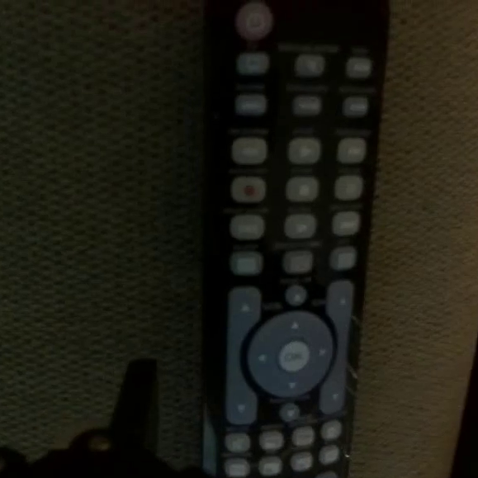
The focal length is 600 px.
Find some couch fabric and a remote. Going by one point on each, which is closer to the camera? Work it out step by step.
Couch fabric: at (42, 248), depth ≈ 18.7 cm
Remote: at (290, 248), depth ≈ 16.4 cm
Comparison: 16.4 < 18.7
Answer: remote
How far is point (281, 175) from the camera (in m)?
0.16
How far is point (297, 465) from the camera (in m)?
0.18
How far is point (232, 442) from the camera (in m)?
0.18
